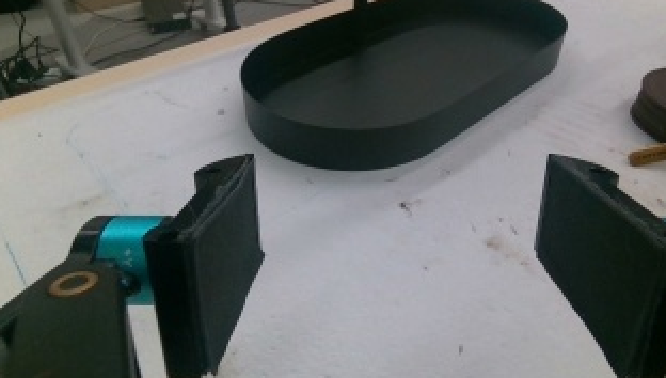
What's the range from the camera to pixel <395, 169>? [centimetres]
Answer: 27.8cm
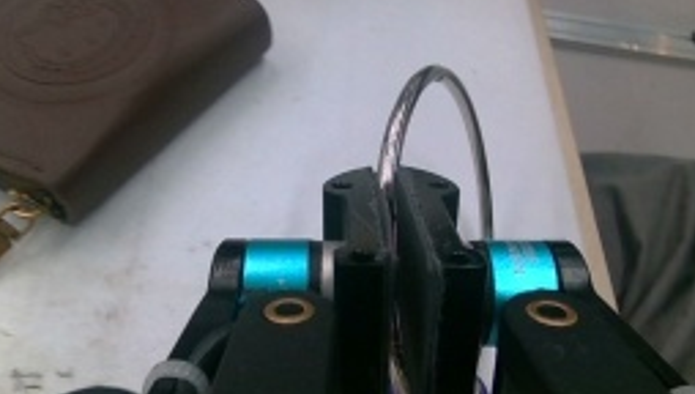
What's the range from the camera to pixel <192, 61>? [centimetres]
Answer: 19.1cm
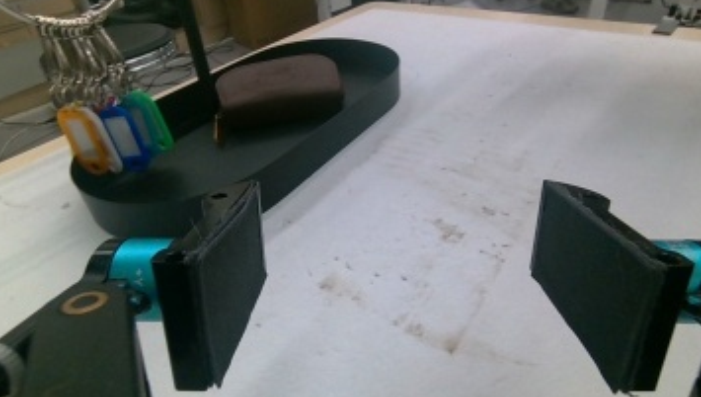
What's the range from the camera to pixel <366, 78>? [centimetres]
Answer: 42.8cm
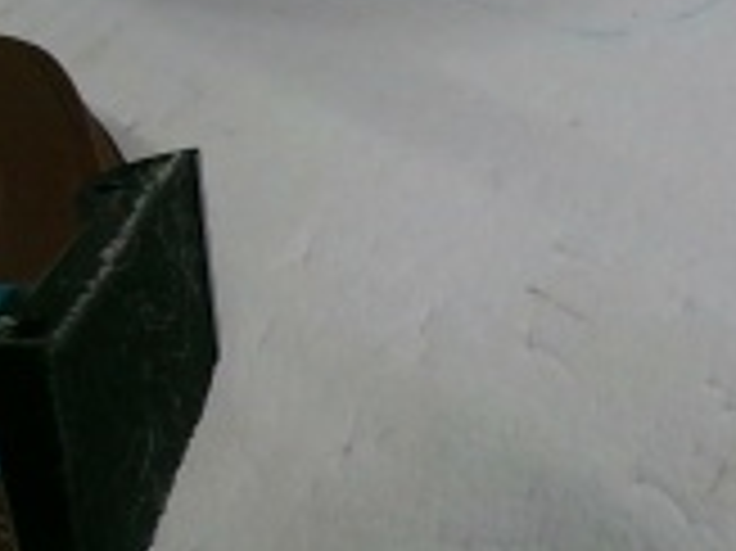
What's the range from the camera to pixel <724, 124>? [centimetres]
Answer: 18.7cm
